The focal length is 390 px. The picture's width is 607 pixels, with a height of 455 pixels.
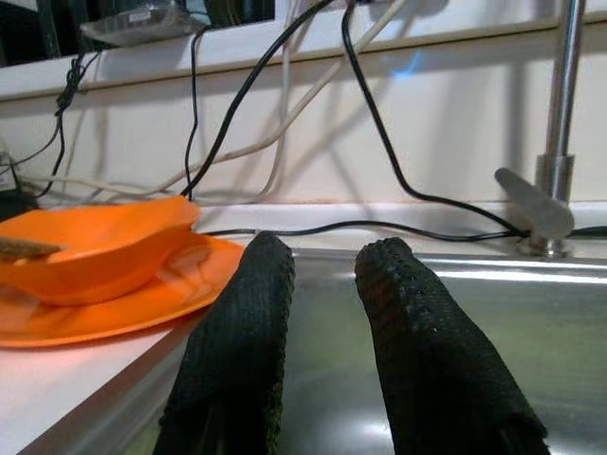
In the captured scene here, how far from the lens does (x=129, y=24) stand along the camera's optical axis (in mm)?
406

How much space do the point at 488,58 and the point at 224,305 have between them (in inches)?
15.61

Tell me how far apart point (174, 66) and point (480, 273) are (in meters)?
0.401

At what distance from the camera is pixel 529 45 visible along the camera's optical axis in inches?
14.02

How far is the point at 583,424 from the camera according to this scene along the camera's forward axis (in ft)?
1.056

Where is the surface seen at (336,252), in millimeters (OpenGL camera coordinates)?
(30, -33, -381)

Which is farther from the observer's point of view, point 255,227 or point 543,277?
point 255,227

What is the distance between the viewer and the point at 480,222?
0.396 m

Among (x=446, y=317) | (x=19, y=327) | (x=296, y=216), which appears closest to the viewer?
(x=446, y=317)

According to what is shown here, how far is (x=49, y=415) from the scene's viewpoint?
0.180 metres

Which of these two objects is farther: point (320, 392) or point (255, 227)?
point (255, 227)

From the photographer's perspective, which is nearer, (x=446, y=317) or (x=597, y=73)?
(x=446, y=317)

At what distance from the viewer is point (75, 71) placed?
1.498 ft

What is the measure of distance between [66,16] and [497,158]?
0.633 m

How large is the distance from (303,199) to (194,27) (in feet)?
0.759

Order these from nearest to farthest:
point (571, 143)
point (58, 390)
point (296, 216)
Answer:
1. point (58, 390)
2. point (571, 143)
3. point (296, 216)

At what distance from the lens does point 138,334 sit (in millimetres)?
250

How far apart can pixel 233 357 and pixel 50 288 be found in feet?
0.864

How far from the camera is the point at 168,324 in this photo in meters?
0.258

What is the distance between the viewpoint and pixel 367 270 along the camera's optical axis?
0.099 meters

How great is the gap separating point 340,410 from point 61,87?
536 millimetres

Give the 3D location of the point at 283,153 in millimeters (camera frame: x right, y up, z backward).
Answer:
(-28, 81, -461)

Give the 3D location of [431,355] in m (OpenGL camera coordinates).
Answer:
(0.021, -0.023, -0.064)
